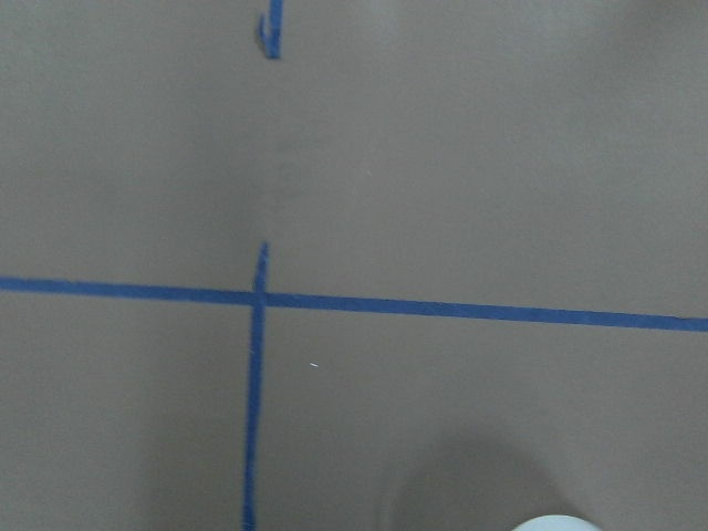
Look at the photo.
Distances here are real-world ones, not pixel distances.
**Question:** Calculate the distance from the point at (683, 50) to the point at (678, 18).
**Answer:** 1.0 in

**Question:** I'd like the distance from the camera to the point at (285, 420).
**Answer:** 14.0 in

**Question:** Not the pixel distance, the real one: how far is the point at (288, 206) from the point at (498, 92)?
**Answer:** 7.0 in

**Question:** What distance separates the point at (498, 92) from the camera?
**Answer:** 15.1 in

